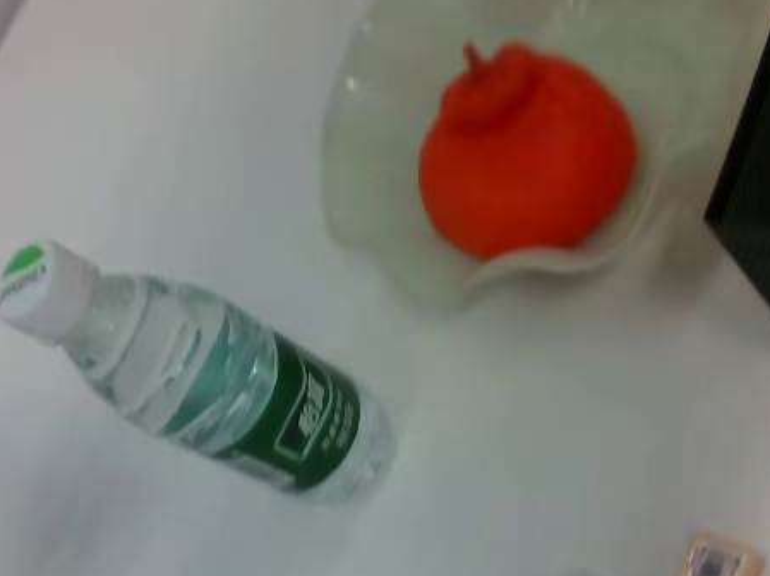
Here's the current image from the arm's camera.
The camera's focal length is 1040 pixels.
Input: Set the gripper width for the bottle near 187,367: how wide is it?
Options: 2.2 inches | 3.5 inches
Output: 2.2 inches
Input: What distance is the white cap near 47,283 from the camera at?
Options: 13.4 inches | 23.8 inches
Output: 13.4 inches
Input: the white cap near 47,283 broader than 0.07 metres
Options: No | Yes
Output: No
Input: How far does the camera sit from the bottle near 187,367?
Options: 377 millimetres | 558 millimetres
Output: 377 millimetres
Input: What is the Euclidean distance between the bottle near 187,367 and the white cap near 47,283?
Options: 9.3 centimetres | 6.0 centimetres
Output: 6.0 centimetres
